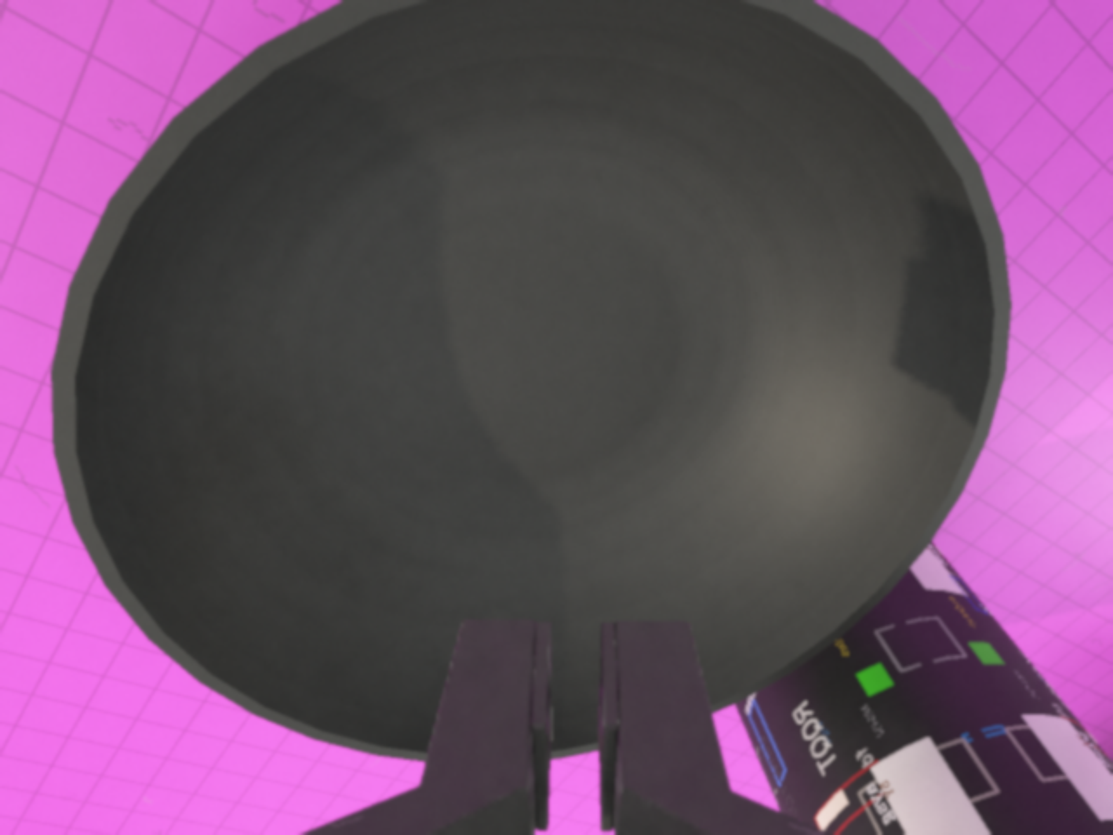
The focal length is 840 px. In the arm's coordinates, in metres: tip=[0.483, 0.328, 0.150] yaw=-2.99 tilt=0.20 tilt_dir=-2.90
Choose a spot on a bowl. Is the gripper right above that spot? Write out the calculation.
Bowl: at (527, 350)
Going straight down, the gripper lands at: (503, 382)
Error right in the picture ≈ 0.005 m
Error up in the picture ≈ 0.007 m
Picture right, in the arm's axes = (cos(yaw), sin(yaw)) = (cos(-2.99), sin(-2.99)) = (-0.989, -0.151)
Picture up, in the arm's axes = (-sin(yaw), cos(yaw)) = (0.151, -0.989)
Move = error right * picture right + error up * picture up = 0.005 * (-0.989, -0.151) + 0.007 * (0.151, -0.989) = (-0.004, -0.008) m
Goal = tip + move = (0.483, 0.328) + (-0.004, -0.008) = (0.479, 0.320) m
Distance to move = sqrt((-0.004)^2 + (-0.008)^2) = 0.009 m
Lined up (within 0.02 m)? 0.009 < 0.02, so yes
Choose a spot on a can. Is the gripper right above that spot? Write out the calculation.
Can: at (927, 726)
Going straight down, the gripper lands at: (503, 382)
Error right in the picture ≈ 0.073 m
Error up in the picture ≈ -0.049 m
Picture right, in the arm's axes = (cos(yaw), sin(yaw)) = (cos(-2.99), sin(-2.99)) = (-0.989, -0.151)
Picture up, in the arm's axes = (-sin(yaw), cos(yaw)) = (0.151, -0.989)
Move = error right * picture right + error up * picture up = 0.073 * (-0.989, -0.151) + (-0.049) * (0.151, -0.989) = (-0.080, 0.037) m
Goal = tip + move = (0.483, 0.328) + (-0.080, 0.037) = (0.403, 0.365) m
Distance to move = sqrt((-0.080)^2 + 0.037^2) = 0.088 m
Lined up (within 0.02 m)? 0.088 >= 0.02, so no
